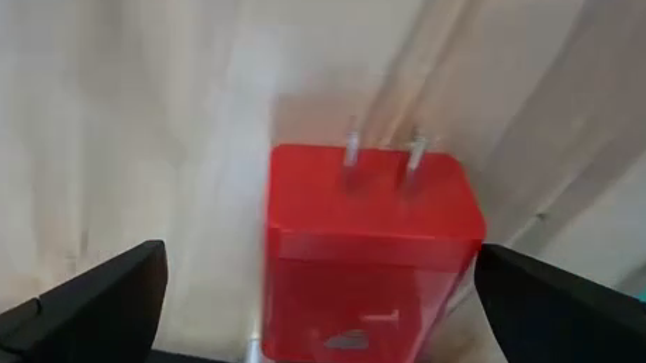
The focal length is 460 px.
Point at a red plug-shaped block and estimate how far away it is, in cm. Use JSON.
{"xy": [370, 266], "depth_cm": 10.1}
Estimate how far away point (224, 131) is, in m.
0.114
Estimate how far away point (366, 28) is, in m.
0.096
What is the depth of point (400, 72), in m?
0.102
